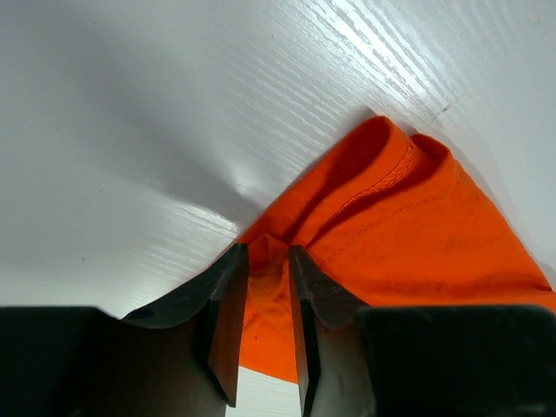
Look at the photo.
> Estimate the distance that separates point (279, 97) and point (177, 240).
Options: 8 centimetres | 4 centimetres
8 centimetres
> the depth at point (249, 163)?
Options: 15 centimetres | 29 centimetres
15 centimetres
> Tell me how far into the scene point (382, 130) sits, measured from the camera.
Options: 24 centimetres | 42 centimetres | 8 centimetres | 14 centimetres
14 centimetres
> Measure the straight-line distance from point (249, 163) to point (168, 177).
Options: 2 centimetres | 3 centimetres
3 centimetres
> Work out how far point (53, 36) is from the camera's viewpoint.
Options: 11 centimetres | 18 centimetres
11 centimetres
